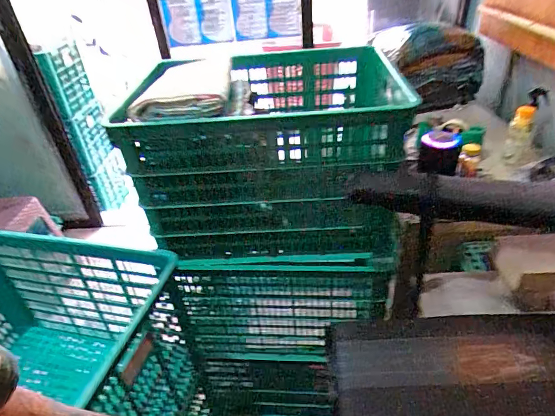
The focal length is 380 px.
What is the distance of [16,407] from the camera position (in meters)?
0.395

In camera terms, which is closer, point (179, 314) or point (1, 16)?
point (179, 314)

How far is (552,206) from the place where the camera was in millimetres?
745

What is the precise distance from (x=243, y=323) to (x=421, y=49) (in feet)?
3.260

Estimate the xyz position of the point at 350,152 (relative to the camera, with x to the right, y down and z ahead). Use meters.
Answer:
(0.145, -0.108, 0.752)

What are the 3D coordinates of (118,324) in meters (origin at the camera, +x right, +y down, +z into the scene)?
(-0.434, 0.318, 1.044)

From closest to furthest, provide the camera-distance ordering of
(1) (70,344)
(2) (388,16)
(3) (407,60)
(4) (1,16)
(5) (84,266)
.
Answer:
(5) (84,266), (1) (70,344), (3) (407,60), (4) (1,16), (2) (388,16)

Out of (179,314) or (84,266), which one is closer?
(84,266)

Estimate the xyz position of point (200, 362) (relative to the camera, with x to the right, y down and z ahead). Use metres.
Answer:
(-0.238, 0.477, 1.178)

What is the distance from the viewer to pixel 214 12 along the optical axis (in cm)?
134.6

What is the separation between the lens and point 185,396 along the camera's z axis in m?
0.958

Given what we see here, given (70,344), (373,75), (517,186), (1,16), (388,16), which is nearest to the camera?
(517,186)

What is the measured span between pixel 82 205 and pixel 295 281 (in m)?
1.570

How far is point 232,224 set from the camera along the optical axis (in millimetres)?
865

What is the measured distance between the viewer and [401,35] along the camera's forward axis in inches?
51.83

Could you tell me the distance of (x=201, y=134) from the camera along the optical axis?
723 millimetres

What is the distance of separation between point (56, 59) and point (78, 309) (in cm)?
126.2

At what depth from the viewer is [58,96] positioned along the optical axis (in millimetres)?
1790

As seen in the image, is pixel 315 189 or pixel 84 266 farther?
pixel 84 266

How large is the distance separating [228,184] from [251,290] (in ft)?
1.032

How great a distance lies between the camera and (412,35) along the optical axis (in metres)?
1.284

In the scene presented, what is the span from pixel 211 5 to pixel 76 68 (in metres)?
0.846

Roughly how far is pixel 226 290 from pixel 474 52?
1.195 m
